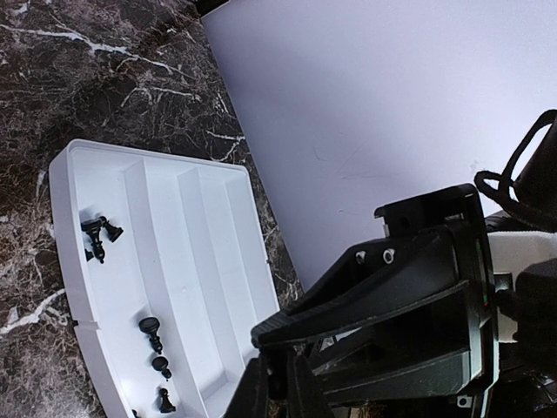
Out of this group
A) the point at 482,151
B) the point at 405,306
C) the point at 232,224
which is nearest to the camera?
the point at 405,306

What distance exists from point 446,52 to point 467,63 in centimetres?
4.4

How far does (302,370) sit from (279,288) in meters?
0.439

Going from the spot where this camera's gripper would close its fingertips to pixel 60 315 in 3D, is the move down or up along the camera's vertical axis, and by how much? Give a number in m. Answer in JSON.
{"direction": "down", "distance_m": 0.027}

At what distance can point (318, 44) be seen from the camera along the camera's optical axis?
50.9 cm

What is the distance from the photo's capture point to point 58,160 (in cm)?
18.6

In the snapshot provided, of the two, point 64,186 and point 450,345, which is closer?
point 450,345

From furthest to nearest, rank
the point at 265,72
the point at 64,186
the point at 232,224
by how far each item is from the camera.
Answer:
the point at 265,72
the point at 232,224
the point at 64,186

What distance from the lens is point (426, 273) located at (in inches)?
3.82

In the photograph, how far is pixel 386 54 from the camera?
47.4 cm

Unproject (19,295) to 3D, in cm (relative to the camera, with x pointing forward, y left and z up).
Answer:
(15.5, 18.0, -6.1)

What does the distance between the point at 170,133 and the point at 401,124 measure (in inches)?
15.83

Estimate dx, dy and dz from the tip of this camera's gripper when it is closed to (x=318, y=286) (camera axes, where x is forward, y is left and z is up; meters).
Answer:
(0.037, -0.018, 0.020)

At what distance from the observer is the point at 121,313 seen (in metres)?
0.228

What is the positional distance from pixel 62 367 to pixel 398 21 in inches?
26.57

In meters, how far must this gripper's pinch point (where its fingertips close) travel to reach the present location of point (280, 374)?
0.006

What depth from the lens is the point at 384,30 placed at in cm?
46.1

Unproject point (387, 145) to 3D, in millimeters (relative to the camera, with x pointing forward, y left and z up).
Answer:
(521, -218, 120)

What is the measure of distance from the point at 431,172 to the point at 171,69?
1.576 feet

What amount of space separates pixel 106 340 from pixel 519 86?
71.7cm

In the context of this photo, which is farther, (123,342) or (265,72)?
(265,72)

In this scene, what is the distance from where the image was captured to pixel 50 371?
157mm

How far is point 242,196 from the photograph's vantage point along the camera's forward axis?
1.365ft

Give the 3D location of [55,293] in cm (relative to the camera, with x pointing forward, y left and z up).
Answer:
(18.2, 16.6, -6.4)

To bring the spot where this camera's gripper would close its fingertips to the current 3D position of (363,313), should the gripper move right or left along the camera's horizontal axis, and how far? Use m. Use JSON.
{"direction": "right", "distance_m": 0.030}

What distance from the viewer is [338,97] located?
526mm

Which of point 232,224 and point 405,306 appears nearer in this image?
point 405,306
